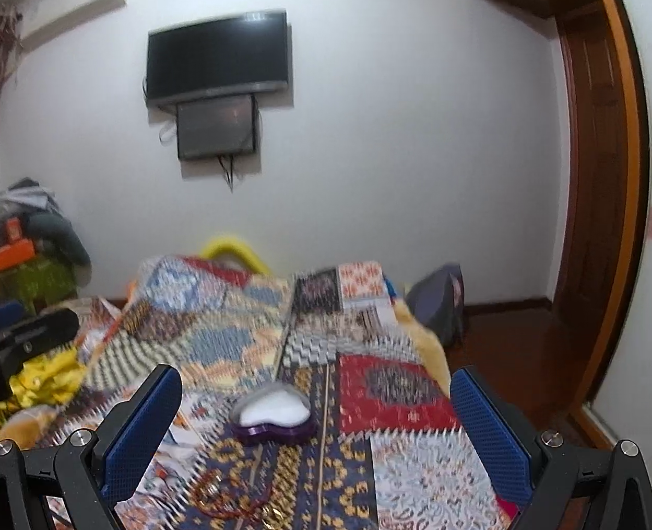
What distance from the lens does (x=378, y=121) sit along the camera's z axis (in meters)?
1.484

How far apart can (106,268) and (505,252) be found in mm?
2384

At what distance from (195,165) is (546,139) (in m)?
2.048

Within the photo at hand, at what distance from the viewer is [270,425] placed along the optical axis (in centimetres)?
31.8

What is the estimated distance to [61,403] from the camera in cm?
47.2

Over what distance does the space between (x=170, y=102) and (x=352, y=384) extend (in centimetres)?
152.8

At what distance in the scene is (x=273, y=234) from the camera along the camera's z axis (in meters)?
1.610

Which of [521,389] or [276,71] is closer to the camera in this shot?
[521,389]

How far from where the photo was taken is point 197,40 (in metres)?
1.216

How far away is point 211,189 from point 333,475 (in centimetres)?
149.8

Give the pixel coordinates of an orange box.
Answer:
(12, 258)

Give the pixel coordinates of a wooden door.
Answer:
[594, 169]

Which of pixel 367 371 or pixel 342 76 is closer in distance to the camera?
pixel 367 371

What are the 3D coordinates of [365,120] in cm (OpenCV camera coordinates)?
(20.0, -71.6, 148.1)

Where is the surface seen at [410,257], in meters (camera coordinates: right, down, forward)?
(0.455, -0.040, 1.709)

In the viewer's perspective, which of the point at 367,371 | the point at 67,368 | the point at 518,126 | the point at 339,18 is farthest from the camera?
the point at 518,126

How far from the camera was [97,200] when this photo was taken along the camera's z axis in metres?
1.448

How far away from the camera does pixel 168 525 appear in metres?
0.191

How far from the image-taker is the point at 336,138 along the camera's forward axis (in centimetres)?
149.6
